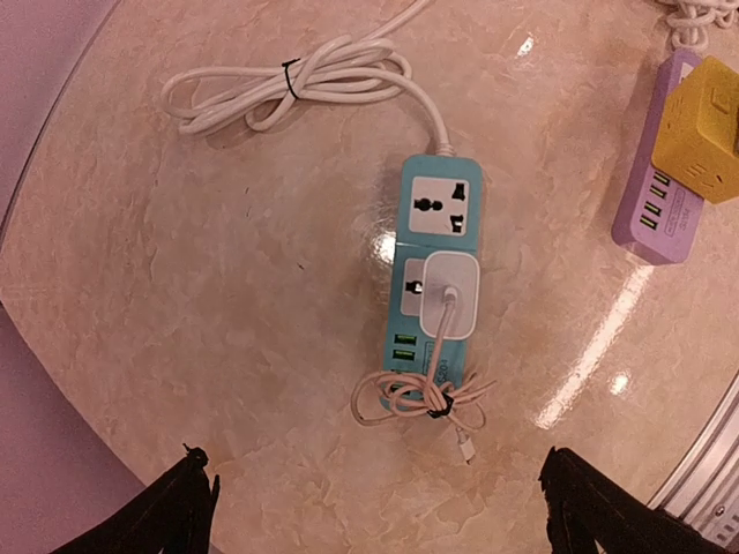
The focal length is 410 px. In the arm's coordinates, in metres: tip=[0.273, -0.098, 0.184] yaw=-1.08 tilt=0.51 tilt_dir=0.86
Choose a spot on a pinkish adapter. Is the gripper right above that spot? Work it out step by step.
Pinkish adapter: pixel (655, 224)
Going straight down, the gripper lands at: (413, 391)
Gap right in the picture ≈ 0.152 m
Gap up in the picture ≈ 0.082 m
Picture right, in the arm's axes = (cos(yaw), sin(yaw)) = (cos(-1.08), sin(-1.08)) = (0.471, -0.882)
Picture up, in the arm's axes = (-sin(yaw), cos(yaw)) = (0.882, 0.471)
Move = gap right × picture right + gap up × picture up = 0.152 × (0.471, -0.882) + 0.082 × (0.882, 0.471) = (0.144, -0.095) m
Target = tip + move = (0.273, -0.098) + (0.144, -0.095) = (0.417, -0.193) m
Length of the move = √(0.144² + (-0.095)²) = 0.173 m
Lined up (within 0.02 m)? 0.173 ≥ 0.02, so no
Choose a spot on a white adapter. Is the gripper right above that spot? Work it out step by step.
White adapter: pixel (447, 268)
Going straight down, the gripper lands at: (413, 391)
Gap right in the picture ≈ 0.016 m
Gap up in the picture ≈ 0.056 m
Picture right, in the arm's axes = (cos(yaw), sin(yaw)) = (cos(-1.08), sin(-1.08)) = (0.471, -0.882)
Picture up, in the arm's axes = (-sin(yaw), cos(yaw)) = (0.882, 0.471)
Move = gap right × picture right + gap up × picture up = 0.016 × (0.471, -0.882) + 0.056 × (0.882, 0.471) = (0.057, 0.012) m
Target = tip + move = (0.273, -0.098) + (0.057, 0.012) = (0.330, -0.086) m
Length of the move = √(0.057² + 0.012²) = 0.058 m
Lined up (within 0.02 m)? 0.058 ≥ 0.02, so no
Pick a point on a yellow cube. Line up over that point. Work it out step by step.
Yellow cube: pixel (696, 137)
Going straight down, the gripper lands at: (413, 391)
Gap right in the picture ≈ 0.154 m
Gap up in the picture ≈ 0.119 m
Picture right, in the arm's axes = (cos(yaw), sin(yaw)) = (cos(-1.08), sin(-1.08)) = (0.471, -0.882)
Picture up, in the arm's axes = (-sin(yaw), cos(yaw)) = (0.882, 0.471)
Move = gap right × picture right + gap up × picture up = 0.154 × (0.471, -0.882) + 0.119 × (0.882, 0.471) = (0.177, -0.080) m
Target = tip + move = (0.273, -0.098) + (0.177, -0.080) = (0.450, -0.178) m
Length of the move = √(0.177² + (-0.080)²) = 0.194 m
Lined up before the move (within 0.02 m)? 0.194 ≥ 0.02, so no
